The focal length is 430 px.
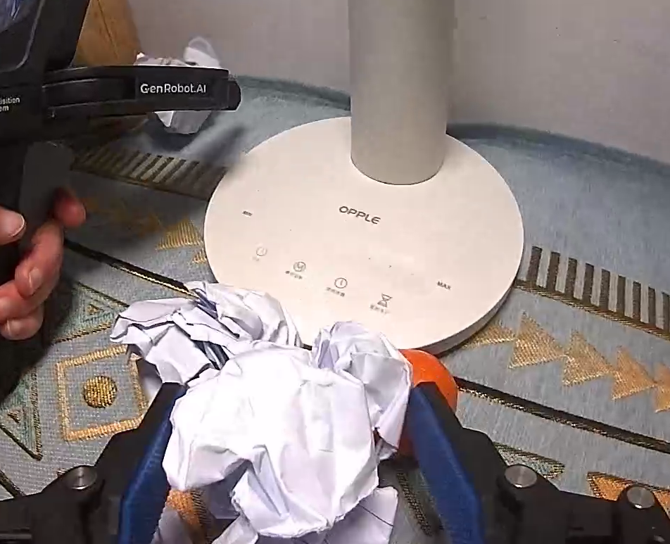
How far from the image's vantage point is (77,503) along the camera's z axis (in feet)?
0.204

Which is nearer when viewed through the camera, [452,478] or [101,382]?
[452,478]

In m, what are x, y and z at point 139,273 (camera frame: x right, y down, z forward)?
(-0.102, 0.000, 0.212)

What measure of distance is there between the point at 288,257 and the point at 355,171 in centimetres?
6.5

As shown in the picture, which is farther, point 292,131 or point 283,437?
point 292,131

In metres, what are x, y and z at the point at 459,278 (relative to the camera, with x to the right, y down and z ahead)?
(0.054, 0.003, 0.182)

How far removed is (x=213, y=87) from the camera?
0.187 meters

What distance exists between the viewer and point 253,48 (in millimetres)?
278

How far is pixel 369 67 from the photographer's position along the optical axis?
0.175 meters

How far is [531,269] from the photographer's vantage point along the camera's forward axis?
20.3cm

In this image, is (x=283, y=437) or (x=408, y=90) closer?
(x=283, y=437)

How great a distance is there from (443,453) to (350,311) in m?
0.090

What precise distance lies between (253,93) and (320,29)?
77mm

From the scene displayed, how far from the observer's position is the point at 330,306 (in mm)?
176

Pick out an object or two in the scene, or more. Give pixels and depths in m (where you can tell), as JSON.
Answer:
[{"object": "orange", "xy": [435, 376]}, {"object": "white crumpled paper ball", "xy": [291, 436], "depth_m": 0.087}, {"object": "white desk lamp", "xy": [361, 218], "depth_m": 0.205}]

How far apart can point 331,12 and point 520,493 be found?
0.266 meters

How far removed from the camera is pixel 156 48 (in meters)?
0.302

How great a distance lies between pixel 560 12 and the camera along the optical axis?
0.181 meters
